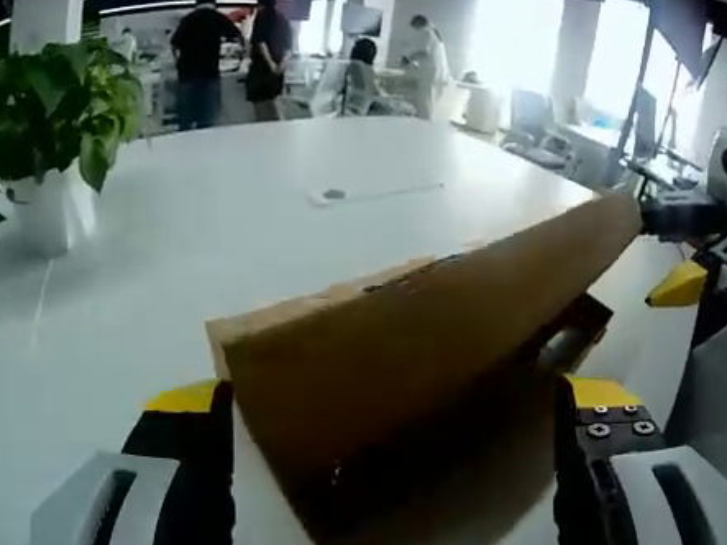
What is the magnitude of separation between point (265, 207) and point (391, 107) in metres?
2.847

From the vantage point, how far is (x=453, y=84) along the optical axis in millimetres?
4042

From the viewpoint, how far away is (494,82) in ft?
14.894

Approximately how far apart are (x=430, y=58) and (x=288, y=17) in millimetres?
1628

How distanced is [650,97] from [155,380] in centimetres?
149.3

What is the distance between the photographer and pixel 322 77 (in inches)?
91.28

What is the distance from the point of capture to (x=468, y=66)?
15.408 ft

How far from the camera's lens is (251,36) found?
2.125 meters

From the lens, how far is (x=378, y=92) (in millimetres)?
2868

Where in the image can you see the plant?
(38,127)

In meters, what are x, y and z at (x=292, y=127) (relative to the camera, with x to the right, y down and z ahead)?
(-0.224, -0.437, 0.981)

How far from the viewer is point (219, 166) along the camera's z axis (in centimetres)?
67.4

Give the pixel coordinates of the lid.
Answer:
[399, 365]

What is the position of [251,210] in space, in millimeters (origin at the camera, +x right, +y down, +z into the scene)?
(-180, -94, 529)

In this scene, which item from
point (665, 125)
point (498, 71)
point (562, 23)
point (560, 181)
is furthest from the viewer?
point (498, 71)

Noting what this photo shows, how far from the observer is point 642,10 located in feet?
7.816

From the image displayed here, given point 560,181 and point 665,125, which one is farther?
point 665,125

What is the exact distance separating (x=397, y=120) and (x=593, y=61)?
438.3cm

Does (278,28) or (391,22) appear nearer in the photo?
(278,28)
